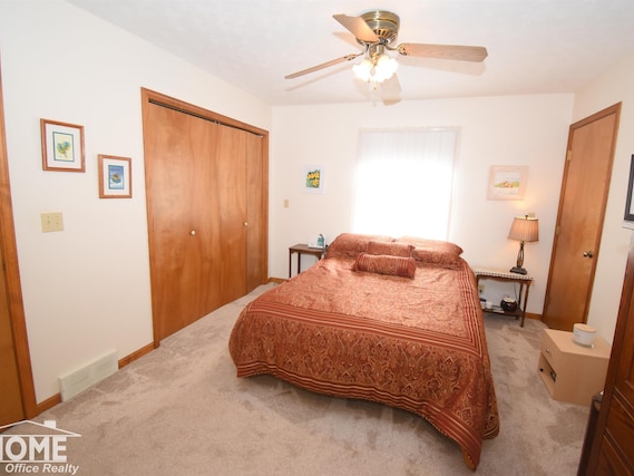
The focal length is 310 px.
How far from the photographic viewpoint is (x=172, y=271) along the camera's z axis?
114 inches

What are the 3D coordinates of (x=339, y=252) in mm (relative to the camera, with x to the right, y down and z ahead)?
(261, 167, 3560)

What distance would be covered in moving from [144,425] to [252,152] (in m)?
2.99

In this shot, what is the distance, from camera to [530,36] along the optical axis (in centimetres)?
203

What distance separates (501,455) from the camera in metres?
1.65

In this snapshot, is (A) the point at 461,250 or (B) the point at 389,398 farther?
(A) the point at 461,250

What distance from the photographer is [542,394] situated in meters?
2.17

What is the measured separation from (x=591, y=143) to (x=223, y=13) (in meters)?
3.20

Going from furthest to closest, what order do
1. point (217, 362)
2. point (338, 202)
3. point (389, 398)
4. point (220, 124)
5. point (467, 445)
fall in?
1. point (338, 202)
2. point (220, 124)
3. point (217, 362)
4. point (389, 398)
5. point (467, 445)

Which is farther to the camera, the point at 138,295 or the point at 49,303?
the point at 138,295

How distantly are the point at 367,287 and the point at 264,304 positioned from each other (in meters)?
0.88

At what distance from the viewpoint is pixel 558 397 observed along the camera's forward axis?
2105 millimetres

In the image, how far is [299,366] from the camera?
2008 millimetres

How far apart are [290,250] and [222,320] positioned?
124 cm

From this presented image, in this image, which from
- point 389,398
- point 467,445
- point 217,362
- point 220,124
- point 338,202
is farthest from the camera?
point 338,202

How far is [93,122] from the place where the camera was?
6.94 feet

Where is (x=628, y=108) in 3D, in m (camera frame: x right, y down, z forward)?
(2.31, -0.96, 2.23)

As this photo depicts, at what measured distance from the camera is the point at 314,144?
13.4 ft

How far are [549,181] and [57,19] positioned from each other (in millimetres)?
4306

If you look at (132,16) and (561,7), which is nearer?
(561,7)

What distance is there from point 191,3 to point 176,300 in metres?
2.34

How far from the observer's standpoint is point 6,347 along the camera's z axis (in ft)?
5.80

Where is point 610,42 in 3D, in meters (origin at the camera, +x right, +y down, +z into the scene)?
(2.00, -1.33, 2.06)
